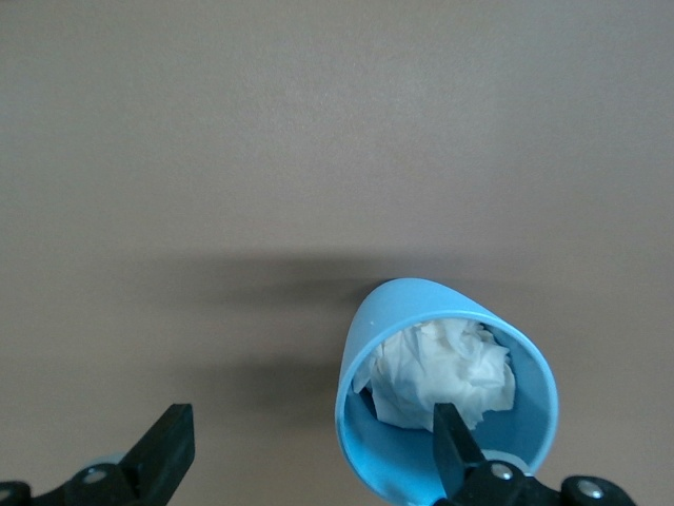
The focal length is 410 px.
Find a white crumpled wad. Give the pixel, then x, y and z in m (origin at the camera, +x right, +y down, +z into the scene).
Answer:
(442, 369), at (0.044, 0.048, 0.176)

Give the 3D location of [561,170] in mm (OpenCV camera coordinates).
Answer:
(125, -49, 229)

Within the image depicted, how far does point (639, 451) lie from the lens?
260mm

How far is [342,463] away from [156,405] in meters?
0.123

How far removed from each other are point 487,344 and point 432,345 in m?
0.023

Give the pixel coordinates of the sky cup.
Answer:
(442, 401)

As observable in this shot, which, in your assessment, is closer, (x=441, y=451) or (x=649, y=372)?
(x=441, y=451)

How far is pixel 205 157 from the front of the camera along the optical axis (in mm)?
226

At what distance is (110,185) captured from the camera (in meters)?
0.228

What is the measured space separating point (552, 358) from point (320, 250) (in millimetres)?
157

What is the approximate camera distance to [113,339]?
24.4cm

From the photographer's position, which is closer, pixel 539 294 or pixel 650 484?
pixel 539 294

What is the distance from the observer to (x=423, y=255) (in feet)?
0.777

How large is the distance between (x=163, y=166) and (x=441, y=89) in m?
0.159

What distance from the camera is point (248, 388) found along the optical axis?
0.250m

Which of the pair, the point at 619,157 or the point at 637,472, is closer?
the point at 619,157

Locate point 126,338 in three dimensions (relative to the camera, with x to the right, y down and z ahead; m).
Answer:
(-0.128, 0.049, 0.244)

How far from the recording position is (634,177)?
0.230 meters

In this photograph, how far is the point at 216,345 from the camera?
24.5 centimetres
